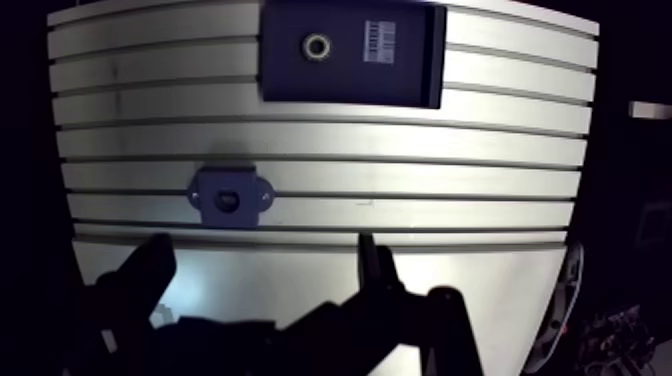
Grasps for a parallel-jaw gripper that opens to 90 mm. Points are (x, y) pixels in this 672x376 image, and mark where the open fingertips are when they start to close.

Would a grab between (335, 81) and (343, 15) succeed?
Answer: No

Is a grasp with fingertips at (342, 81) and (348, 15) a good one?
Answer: No

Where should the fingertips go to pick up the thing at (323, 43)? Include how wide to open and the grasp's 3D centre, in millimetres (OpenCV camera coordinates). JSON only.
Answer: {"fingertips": [[299, 63], [334, 31]], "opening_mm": 56, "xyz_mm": [-18, -176, 424]}

